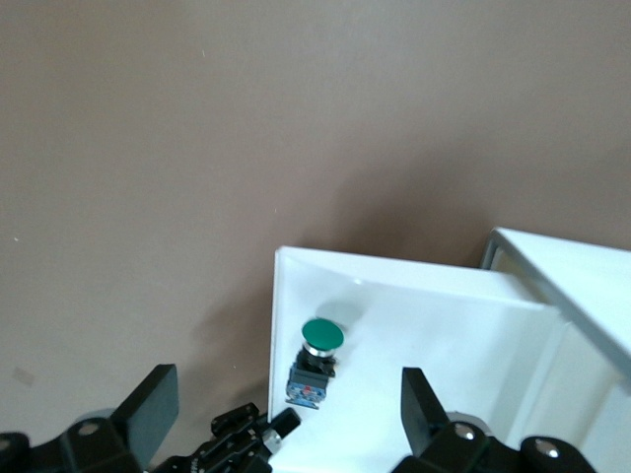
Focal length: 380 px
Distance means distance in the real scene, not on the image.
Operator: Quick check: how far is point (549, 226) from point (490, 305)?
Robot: 0.165 m
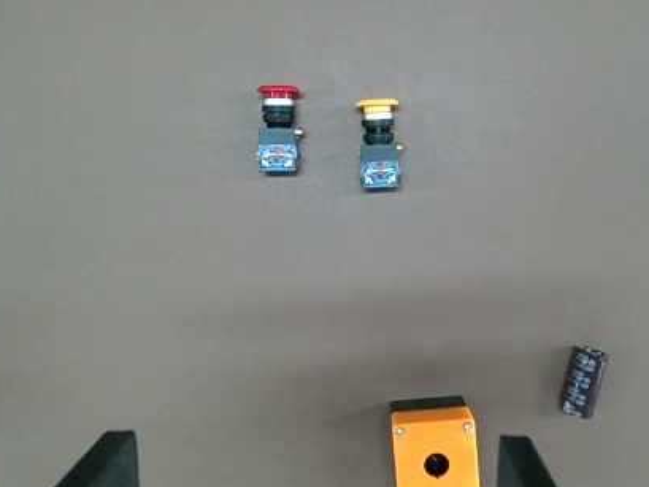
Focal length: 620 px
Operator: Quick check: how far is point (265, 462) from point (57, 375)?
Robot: 0.219 m
